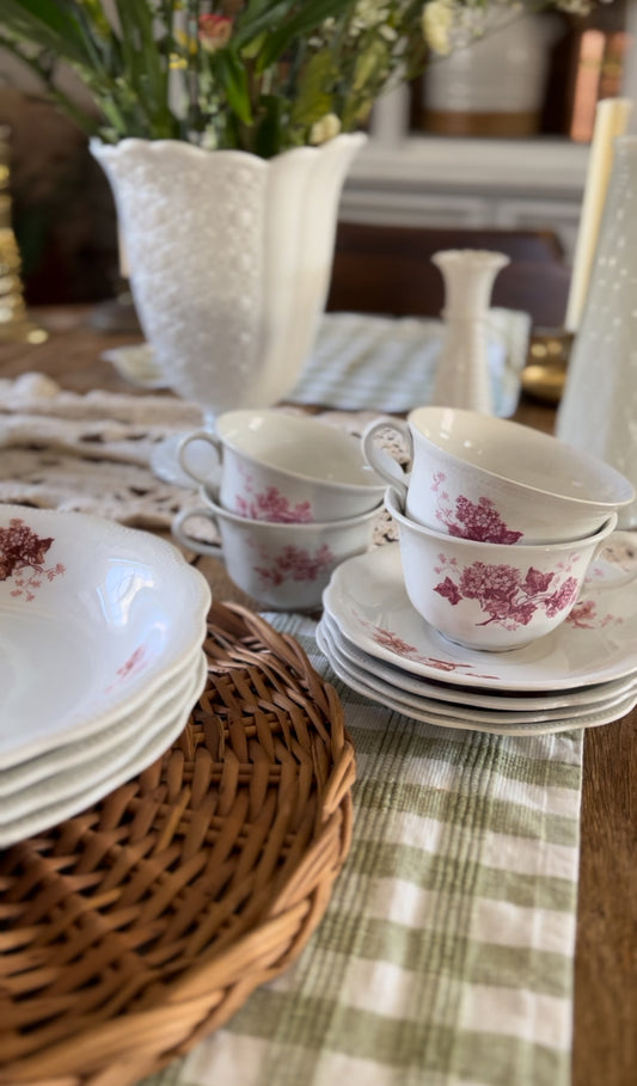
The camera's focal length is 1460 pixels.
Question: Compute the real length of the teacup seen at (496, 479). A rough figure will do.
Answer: 136 mm

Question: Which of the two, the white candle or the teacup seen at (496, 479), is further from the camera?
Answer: the white candle

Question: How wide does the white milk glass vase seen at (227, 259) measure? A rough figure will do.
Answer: 166 mm

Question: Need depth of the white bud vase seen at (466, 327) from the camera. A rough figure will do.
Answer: 1018 mm

